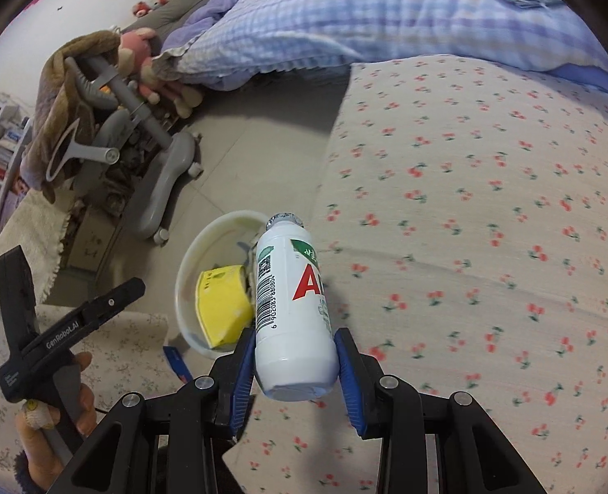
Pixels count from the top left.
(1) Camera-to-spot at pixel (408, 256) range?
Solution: 7.4 inches
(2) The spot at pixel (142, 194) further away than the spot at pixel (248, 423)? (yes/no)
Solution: yes
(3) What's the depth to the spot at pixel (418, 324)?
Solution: 6.5 inches
